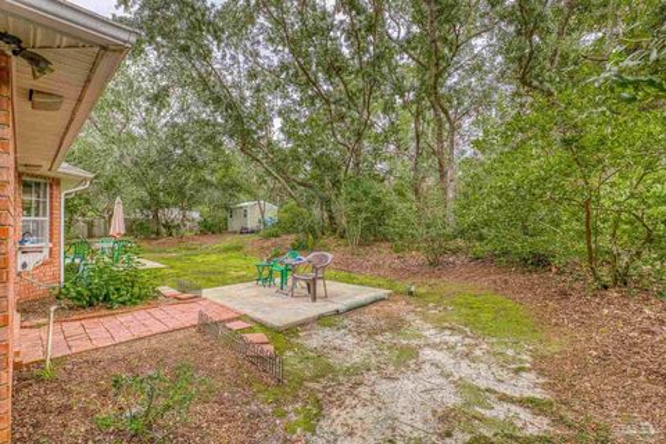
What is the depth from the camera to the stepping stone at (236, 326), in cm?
431.2
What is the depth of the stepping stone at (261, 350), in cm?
322.7
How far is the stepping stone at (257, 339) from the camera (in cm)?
384.5
